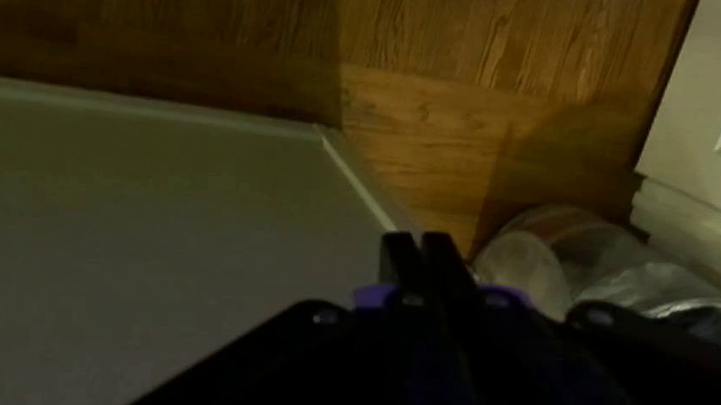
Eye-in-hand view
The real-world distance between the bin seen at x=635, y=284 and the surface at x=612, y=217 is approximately 44.3 centimeters.
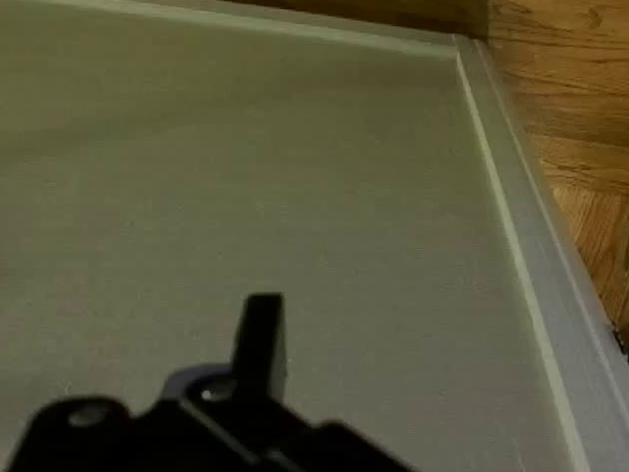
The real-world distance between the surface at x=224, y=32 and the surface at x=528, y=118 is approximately 68.1 centimeters.
